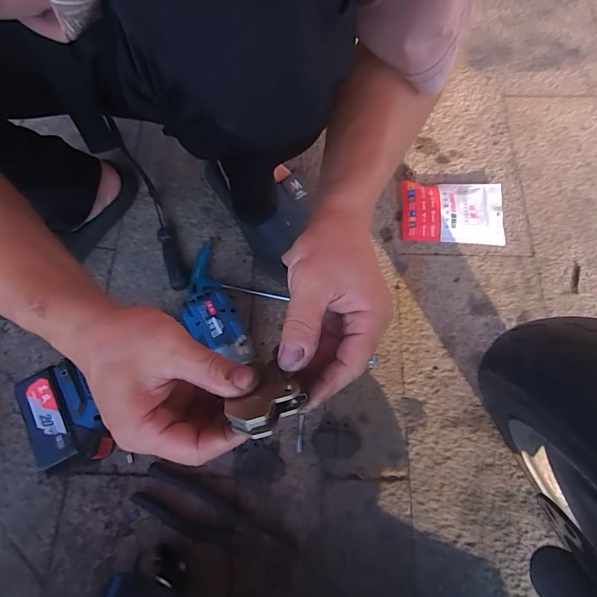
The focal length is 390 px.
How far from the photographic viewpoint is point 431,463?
1.542 ft

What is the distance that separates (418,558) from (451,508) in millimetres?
65

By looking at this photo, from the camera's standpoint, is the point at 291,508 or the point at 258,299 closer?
the point at 291,508

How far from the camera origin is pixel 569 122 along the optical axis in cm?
63.3

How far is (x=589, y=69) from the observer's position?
26.56 inches

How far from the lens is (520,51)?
0.68m

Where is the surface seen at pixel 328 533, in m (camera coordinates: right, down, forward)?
(0.034, 0.267, 0.447)

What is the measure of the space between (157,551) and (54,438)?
0.16m

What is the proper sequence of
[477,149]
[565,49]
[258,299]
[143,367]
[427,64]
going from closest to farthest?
1. [143,367]
2. [427,64]
3. [258,299]
4. [477,149]
5. [565,49]

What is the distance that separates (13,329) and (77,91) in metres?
0.33

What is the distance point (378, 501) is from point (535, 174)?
1.763ft

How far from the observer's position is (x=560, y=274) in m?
0.55

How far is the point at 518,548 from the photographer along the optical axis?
0.44 metres

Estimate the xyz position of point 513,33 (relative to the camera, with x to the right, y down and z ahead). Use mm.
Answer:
(378, -468, 691)

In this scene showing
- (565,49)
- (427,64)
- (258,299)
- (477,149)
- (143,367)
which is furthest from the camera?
(565,49)

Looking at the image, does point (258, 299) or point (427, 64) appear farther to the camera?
point (258, 299)

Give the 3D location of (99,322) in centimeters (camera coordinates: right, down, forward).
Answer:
(-11.8, 1.4, 23.5)

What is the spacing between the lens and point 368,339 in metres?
0.24

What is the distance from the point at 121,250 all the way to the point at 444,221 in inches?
18.39

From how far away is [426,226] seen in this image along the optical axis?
57.1 cm

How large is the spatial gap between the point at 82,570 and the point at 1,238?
385 millimetres

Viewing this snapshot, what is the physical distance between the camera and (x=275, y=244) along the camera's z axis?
53.5cm

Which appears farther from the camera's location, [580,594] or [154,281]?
[154,281]
